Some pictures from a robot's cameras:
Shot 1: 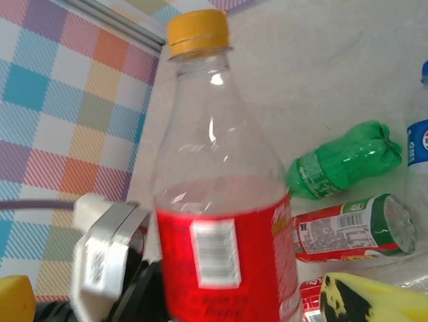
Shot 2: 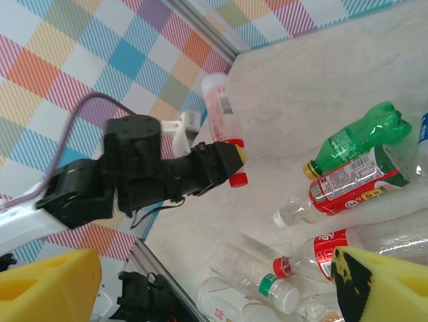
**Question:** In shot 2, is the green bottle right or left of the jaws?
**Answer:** right

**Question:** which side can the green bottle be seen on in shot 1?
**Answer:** right

